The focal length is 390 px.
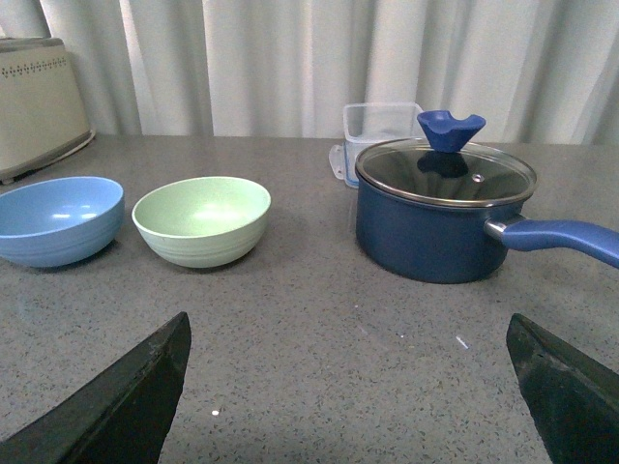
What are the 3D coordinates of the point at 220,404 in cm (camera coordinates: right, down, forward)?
(-6.0, 11.1, 25.4)

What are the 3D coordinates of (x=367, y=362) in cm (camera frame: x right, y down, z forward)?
(4.2, 9.3, 28.4)

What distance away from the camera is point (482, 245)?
338 millimetres

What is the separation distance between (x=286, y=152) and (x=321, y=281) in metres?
0.385

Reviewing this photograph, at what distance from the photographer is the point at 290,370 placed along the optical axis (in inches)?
10.92

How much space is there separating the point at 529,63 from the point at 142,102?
73.3 cm

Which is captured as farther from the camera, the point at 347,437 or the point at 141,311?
the point at 141,311

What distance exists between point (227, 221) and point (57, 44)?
518 millimetres

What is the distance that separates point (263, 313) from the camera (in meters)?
0.330

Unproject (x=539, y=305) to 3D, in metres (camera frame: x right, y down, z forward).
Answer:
(0.204, 0.062, 0.339)

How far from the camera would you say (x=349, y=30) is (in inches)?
26.34

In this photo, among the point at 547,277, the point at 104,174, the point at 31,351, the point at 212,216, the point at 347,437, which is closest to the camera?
the point at 347,437

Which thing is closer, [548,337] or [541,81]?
[548,337]

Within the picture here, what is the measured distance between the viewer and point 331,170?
621 mm

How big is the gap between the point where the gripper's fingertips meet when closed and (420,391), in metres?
0.195

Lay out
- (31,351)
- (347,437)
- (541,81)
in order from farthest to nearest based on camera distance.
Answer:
(541,81), (31,351), (347,437)

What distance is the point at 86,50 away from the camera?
708 mm

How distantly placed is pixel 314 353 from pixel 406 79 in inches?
22.63

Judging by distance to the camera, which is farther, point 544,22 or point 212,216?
point 544,22

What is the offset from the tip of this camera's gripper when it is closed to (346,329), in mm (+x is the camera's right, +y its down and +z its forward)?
(22, 53, 214)

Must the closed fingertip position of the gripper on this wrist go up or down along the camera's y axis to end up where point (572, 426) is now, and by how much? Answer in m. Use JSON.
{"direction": "down", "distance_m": 0.017}

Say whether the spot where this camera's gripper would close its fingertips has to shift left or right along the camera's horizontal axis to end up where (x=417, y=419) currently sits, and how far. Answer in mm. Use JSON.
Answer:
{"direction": "right", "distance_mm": 61}

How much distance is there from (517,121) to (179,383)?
83.0cm

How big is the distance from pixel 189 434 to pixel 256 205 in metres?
0.242

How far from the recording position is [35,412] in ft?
0.816

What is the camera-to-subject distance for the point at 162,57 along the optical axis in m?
0.704

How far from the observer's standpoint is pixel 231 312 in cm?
33.0
